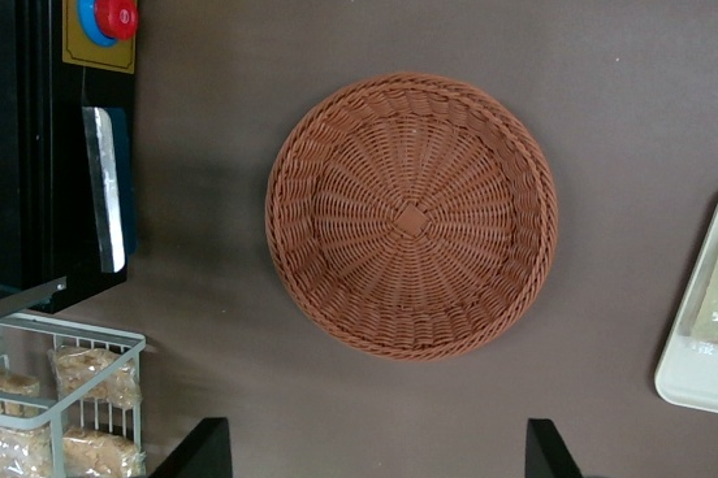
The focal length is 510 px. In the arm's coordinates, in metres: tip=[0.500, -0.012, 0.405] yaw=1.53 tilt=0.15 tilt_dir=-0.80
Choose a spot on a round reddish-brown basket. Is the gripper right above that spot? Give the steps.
Round reddish-brown basket: pixel (412, 216)
Going straight down, the gripper lands at: (443, 215)
Offset right in the picture: about -0.032 m
Offset up in the picture: about -0.001 m
Picture right, in the arm's axes = (cos(yaw), sin(yaw)) = (cos(1.53), sin(1.53)) = (0.041, 0.999)
Picture up, in the arm's axes = (-sin(yaw), cos(yaw)) = (-0.999, 0.041)
Move = offset right * picture right + offset up * picture up = -0.032 * (0.041, 0.999) + (-0.001) * (-0.999, 0.041) = (0.000, -0.032) m
New position = tip + move = (0.500, -0.012) + (0.000, -0.032) = (0.500, -0.044) m
Length of the move = sqrt(0.000^2 + (-0.032)^2) = 0.032 m
Lined up (within 0.02 m)? 0.032 >= 0.02, so no
